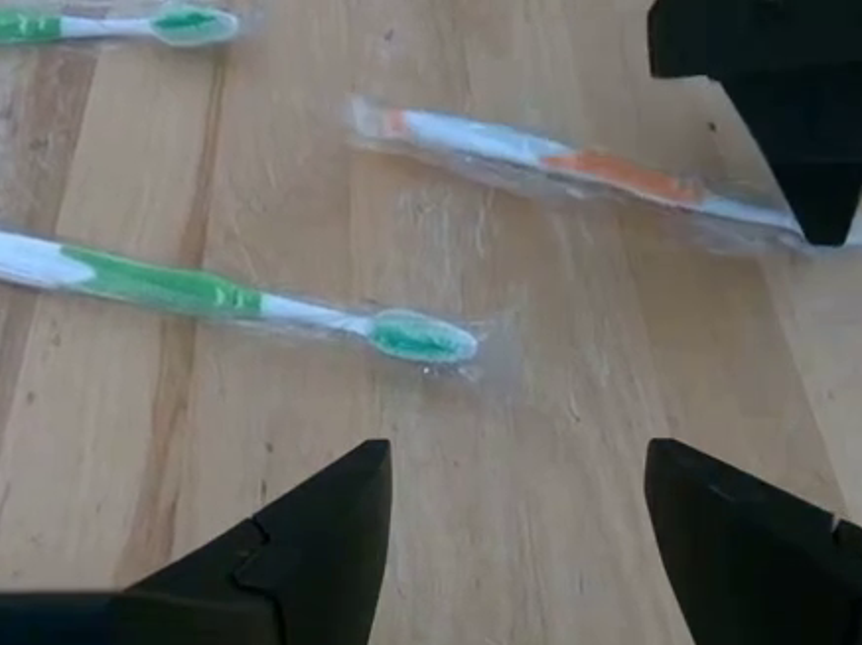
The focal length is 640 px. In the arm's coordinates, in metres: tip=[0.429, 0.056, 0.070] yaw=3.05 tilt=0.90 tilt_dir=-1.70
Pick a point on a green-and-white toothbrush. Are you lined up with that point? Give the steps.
Green-and-white toothbrush: pixel (26, 261)
Spot straight below the gripper: (485, 558)
Gap right in the picture ≈ -0.138 m
Gap up in the picture ≈ 0.081 m
Picture right, in the arm's axes = (cos(yaw), sin(yaw)) = (cos(3.05), sin(3.05)) = (-0.996, 0.091)
Picture up, in the arm's axes = (-sin(yaw), cos(yaw)) = (-0.091, -0.996)
Move = gap right × picture right + gap up × picture up = -0.138 × (-0.996, 0.091) + 0.081 × (-0.091, -0.996) = (0.130, -0.093) m
New position = tip + move = (0.429, 0.056) + (0.130, -0.093) = (0.559, -0.037) m
Length of the move = √(0.130² + (-0.093)²) = 0.160 m
Lined up (within 0.02 m)? 0.160 ≥ 0.02, so no
